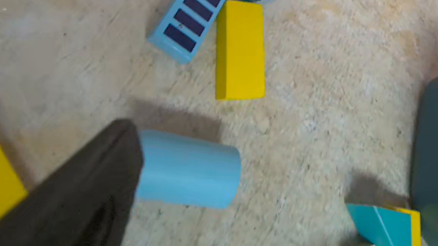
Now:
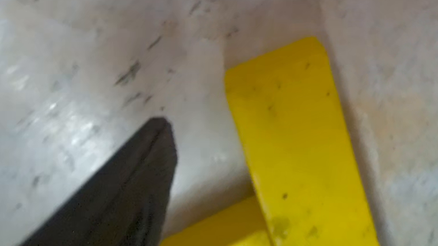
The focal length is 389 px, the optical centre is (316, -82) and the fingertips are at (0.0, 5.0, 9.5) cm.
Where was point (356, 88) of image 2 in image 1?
[14, 128]
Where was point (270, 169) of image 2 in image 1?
out of view
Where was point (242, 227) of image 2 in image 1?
out of view
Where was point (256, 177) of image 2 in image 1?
out of view
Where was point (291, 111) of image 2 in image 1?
out of view
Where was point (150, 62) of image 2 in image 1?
out of view
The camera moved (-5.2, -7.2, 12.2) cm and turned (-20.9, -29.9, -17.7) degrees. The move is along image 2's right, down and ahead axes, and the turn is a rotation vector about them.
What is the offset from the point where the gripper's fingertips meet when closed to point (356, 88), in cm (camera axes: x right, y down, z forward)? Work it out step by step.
Match in image 1: (14, 128)
Lens distortion: small
With the camera's turn undone = (14, 128) rotated by (20.9, 29.9, 17.7) degrees = (256, -102)
Shift in y = -102 − 88 = -190 px
Pixels from centre = -102 − (-82) = -20 px
Depth = (focal length × move down − pixels from centre × move ahead) ÷ shift = (389 × (-7.2) − (-20) × 12.2) ÷ (-190) = (-2800.8 − (-244)) ÷ (-190) = -2556.8 ÷ (-190) = 13.5 cm
Right of the camera ≈ 1.4 cm
Down from the camera ≈ 5.5 cm
Offset = (right, down, depth) − fingertips = (1.4, 5.5, 13.5) − (0.0, 5.0, 9.5) = (1.4, 0.5, 4.0) cm
If I closed now, would that point be between the fingertips? no
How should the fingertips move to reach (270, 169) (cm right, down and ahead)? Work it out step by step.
Match in image 1: out of view, so can't triangulate
Depth by eye ≈ 10.8 cm
Right of the camera ≈ -1.3 cm
Down from the camera ≈ 6.5 cm
Offset = (right, down, depth) − fingertips = (-1.3, 6.5, 10.8) − (0.0, 5.0, 9.5) = (-1.3, 1.5, 1.3) cm
If I closed now, would that point be between the fingertips? no
